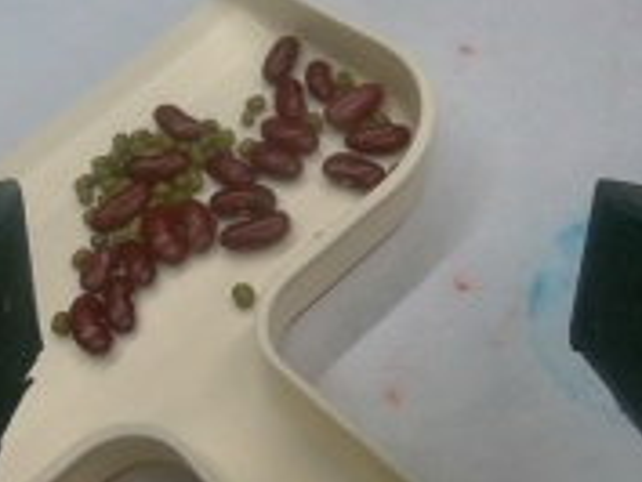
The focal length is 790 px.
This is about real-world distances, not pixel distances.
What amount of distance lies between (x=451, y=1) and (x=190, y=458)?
143 millimetres

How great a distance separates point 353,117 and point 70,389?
3.61 inches

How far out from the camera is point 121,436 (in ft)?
0.491

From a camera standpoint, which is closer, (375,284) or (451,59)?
(375,284)

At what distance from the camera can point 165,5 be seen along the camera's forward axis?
0.795 ft

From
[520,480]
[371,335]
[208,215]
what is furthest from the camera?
[208,215]

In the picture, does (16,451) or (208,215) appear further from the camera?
(208,215)

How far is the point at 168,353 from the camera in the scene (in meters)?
0.168

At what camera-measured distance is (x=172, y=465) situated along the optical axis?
153 mm

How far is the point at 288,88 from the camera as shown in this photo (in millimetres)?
202

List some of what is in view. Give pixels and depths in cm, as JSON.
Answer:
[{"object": "beans", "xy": [223, 183], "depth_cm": 19.0}, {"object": "dustpan", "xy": [204, 375], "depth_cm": 16.4}]

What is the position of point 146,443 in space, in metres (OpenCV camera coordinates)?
(-0.034, 0.040, 0.151)

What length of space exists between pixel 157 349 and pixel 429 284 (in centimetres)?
6.0

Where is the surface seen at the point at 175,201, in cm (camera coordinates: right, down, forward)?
(-3.5, -0.9, 18.8)

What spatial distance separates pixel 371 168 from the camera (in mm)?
183

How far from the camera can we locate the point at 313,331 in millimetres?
166

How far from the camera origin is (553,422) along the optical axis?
0.147 metres

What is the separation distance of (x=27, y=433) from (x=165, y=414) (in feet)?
0.101
